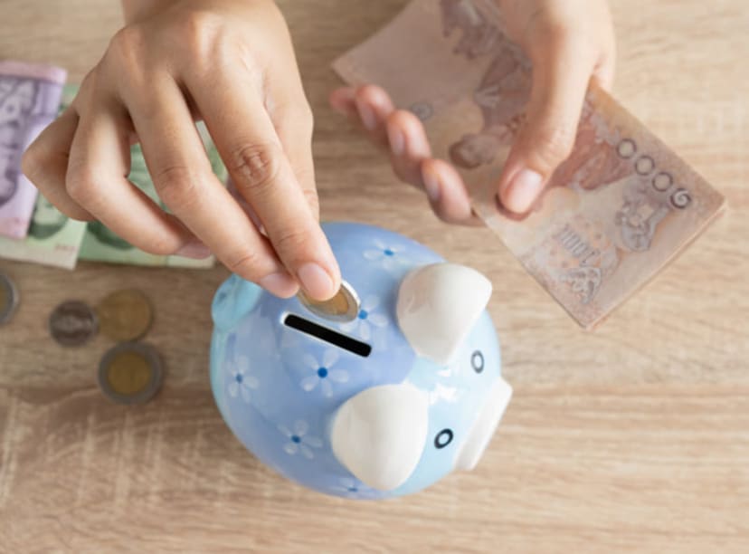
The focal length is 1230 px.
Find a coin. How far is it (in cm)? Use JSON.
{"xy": [130, 373], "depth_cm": 48.8}
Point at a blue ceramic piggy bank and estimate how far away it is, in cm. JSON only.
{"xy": [363, 369], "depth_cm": 40.4}
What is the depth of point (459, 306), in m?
0.391
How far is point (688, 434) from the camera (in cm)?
48.0
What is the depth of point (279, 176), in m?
0.374
